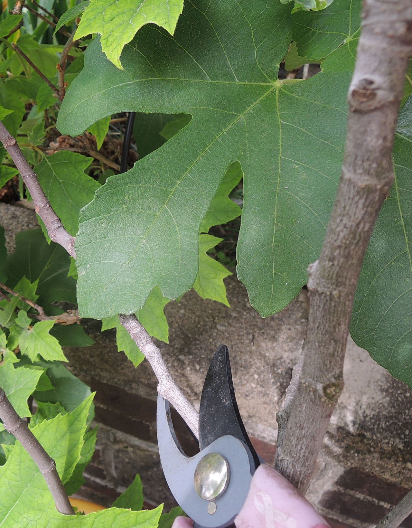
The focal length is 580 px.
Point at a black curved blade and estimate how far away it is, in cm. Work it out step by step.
Pixel: (220, 405)
Opposite edges: (219, 347), (256, 466)
Size in pixels = √((256 − 219)² + (466 − 347)²) = 125 px
Physical size ≈ 5.3 cm
Depth = focal length × physical size ÷ size in pixels = 580 × 5.3 ÷ 125 = 24.6 cm
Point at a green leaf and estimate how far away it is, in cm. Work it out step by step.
Pixel: (205, 158)
Opposite edges: (135, 310), (271, 4)
Size in pixels = √((271 − 135)² + (310 − 4)²) = 335 px
Physical size ≈ 15.9 cm
Depth = focal length × physical size ÷ size in pixels = 580 × 15.9 ÷ 335 = 27.5 cm
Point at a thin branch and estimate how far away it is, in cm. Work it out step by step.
Pixel: (161, 372)
Opposite edges: (122, 313), (198, 437)
Size in pixels = √((198 − 122)² + (437 − 313)²) = 145 px
Physical size ≈ 6.4 cm
Depth = focal length × physical size ÷ size in pixels = 580 × 6.4 ÷ 145 = 25.6 cm
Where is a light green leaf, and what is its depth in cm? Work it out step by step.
Pixel: (66, 185)
Opposite edges: (60, 151), (75, 234)
Size in pixels = √((75 − 60)² + (234 − 151)²) = 84 px
Physical size ≈ 5.2 cm
Depth = focal length × physical size ÷ size in pixels = 580 × 5.2 ÷ 84 = 35.9 cm
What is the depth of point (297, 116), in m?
0.279
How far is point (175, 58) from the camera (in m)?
0.278
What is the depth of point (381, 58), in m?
0.152
